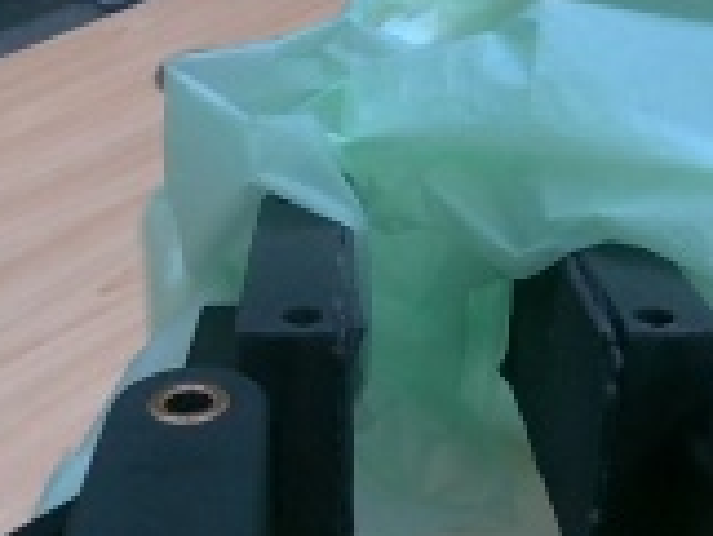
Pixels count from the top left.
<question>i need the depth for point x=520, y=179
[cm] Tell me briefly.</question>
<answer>Point x=520, y=179 is at a depth of 9.3 centimetres.</answer>
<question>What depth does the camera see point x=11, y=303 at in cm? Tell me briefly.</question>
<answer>Point x=11, y=303 sits 35.0 centimetres from the camera.</answer>
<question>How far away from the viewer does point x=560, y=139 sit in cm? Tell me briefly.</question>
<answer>The camera sees point x=560, y=139 at a depth of 9.1 centimetres.</answer>
